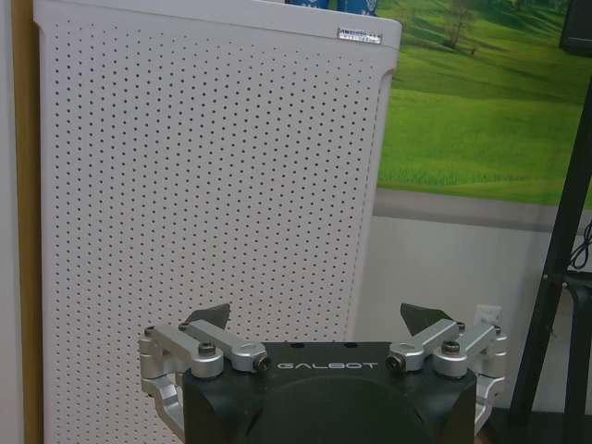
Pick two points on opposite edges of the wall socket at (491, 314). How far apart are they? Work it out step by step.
Actual size ≈ 9.1 cm
Opposite edges: (474, 314), (501, 315)
Apparent size = sqrt((501 - 474)^2 + (315 - 314)^2) = 27 px
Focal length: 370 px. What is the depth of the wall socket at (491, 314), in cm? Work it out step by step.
Distance = focal length * actual size / apparent size = 370 * 9.1 / 27 = 124.7 cm
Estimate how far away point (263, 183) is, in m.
0.60
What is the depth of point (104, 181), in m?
0.58
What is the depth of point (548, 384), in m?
1.26
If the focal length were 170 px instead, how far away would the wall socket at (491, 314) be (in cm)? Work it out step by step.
Distance = focal length * actual size / apparent size = 170 * 9.1 / 27 = 57.3 cm
